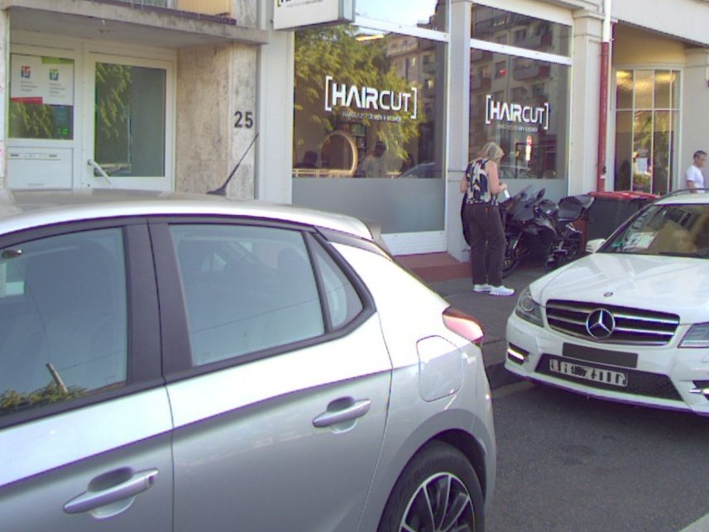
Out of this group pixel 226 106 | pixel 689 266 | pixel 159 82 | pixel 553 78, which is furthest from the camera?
pixel 553 78

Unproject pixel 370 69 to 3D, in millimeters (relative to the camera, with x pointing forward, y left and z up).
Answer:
(15942, -293, 3700)

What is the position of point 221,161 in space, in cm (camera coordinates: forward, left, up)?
(766, 128, 95)

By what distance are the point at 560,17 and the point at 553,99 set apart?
1136 millimetres

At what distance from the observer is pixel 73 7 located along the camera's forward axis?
606cm

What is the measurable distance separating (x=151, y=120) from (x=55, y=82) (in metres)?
1.45

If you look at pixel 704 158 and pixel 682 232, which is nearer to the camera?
pixel 682 232

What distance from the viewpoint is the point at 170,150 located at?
26.5ft

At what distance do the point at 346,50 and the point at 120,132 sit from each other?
7.63m

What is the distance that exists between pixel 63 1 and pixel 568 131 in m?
8.46

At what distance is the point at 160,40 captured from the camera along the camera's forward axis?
7710 millimetres

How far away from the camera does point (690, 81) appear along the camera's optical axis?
52.3 ft

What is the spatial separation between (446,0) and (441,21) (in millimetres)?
255

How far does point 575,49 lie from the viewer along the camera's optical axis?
12184 mm

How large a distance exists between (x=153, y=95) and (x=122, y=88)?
724mm

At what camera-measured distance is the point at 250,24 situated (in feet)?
24.1

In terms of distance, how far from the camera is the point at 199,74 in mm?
7805

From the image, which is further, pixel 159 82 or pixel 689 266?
pixel 159 82

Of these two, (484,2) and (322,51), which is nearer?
(484,2)

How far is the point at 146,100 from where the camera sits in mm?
8539

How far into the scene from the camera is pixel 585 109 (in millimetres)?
12288

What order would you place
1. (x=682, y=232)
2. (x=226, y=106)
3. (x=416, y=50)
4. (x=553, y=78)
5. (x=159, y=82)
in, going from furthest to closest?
(x=553, y=78), (x=416, y=50), (x=159, y=82), (x=226, y=106), (x=682, y=232)

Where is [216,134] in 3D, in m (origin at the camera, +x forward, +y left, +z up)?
(7.63, 1.32, 1.20)
